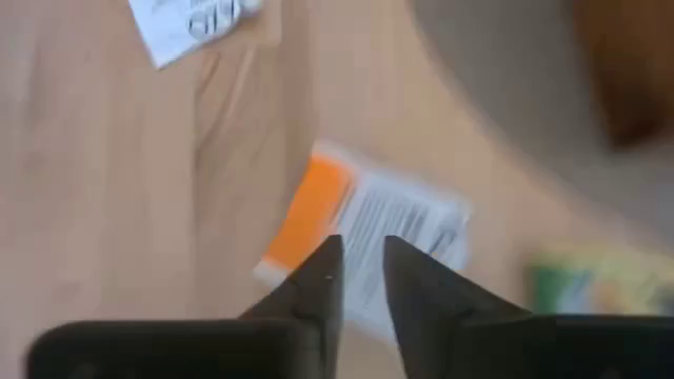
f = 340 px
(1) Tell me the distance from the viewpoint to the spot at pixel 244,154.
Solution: Maybe 166mm.
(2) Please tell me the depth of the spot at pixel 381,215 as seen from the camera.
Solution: Roughly 155mm.
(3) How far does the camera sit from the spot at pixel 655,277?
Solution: Depth: 140mm.
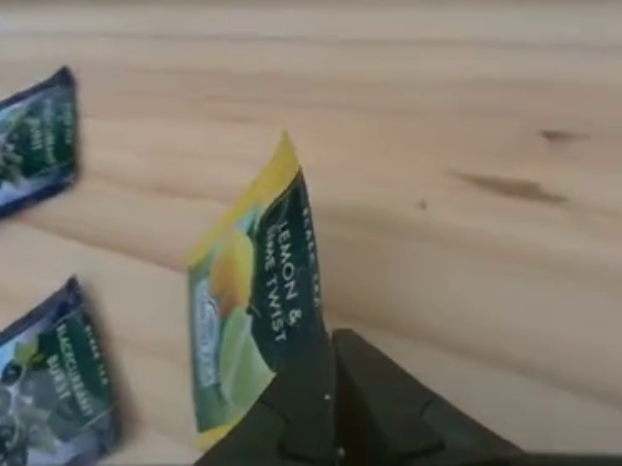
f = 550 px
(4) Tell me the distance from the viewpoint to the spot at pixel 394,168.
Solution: Maybe 175mm.
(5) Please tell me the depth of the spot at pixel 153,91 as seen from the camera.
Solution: Roughly 225mm.
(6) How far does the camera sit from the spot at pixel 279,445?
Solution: Depth: 60mm.
